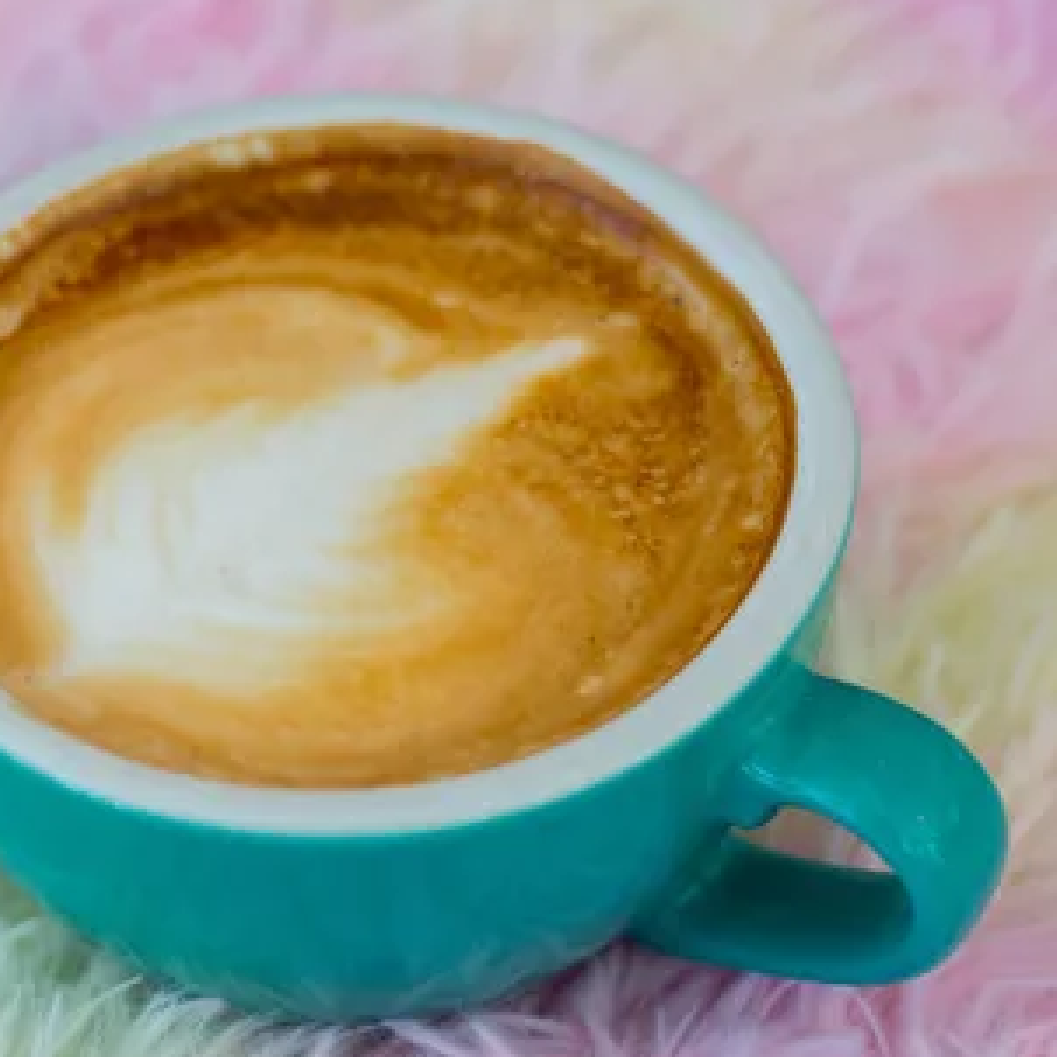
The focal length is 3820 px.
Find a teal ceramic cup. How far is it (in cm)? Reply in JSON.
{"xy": [502, 824], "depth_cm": 36.3}
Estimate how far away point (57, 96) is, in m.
0.507
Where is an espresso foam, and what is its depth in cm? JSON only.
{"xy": [330, 460], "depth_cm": 40.9}
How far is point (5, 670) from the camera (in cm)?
38.5
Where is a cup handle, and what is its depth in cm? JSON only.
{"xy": [869, 803], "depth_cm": 37.1}
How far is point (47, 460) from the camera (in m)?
0.409
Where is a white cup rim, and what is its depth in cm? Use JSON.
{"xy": [432, 796], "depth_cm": 36.4}
